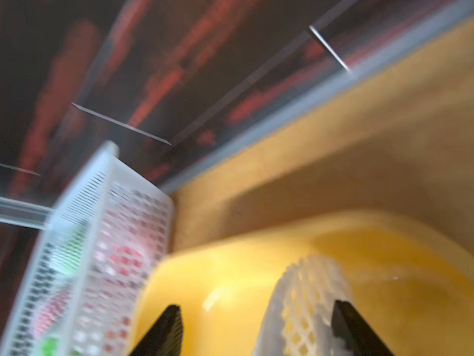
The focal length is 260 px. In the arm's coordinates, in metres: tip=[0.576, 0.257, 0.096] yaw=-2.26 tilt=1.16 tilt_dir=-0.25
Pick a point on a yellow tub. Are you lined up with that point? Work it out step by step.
Yellow tub: at (447, 317)
Going straight down, the gripper lands at: (358, 321)
Offset right in the image ≈ 0.046 m
Offset up in the image ≈ 0.001 m
Image right, in the arm's axes = (cos(yaw), sin(yaw)) = (cos(-2.26), sin(-2.26)) = (-0.636, -0.772)
Image up, in the arm's axes = (-sin(yaw), cos(yaw)) = (0.772, -0.636)
Move = offset right × image right + offset up × image up = 0.046 × (-0.636, -0.772) + 0.001 × (0.772, -0.636) = (-0.028, -0.036) m
Target = tip + move = (0.576, 0.257) + (-0.028, -0.036) = (0.548, 0.221) m
Distance to move = √((-0.028)² + (-0.036)²) = 0.046 m
Lined up (within 0.02 m)? 0.046 ≥ 0.02, so no
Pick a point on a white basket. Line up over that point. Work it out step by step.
White basket: at (109, 197)
Going straight down, the gripper lands at: (358, 321)
Offset right in the image ≈ -0.209 m
Offset up in the image ≈ 0.106 m
Image right, in the arm's axes = (cos(yaw), sin(yaw)) = (cos(-2.26), sin(-2.26)) = (-0.636, -0.772)
Image up, in the arm's axes = (-sin(yaw), cos(yaw)) = (0.772, -0.636)
Move = offset right × image right + offset up × image up = -0.209 × (-0.636, -0.772) + 0.106 × (0.772, -0.636) = (0.215, 0.094) m
Target = tip + move = (0.576, 0.257) + (0.215, 0.094) = (0.791, 0.351) m
Distance to move = √(0.215² + 0.094²) = 0.235 m
Already lined up (within 0.02 m)? 0.235 ≥ 0.02, so no
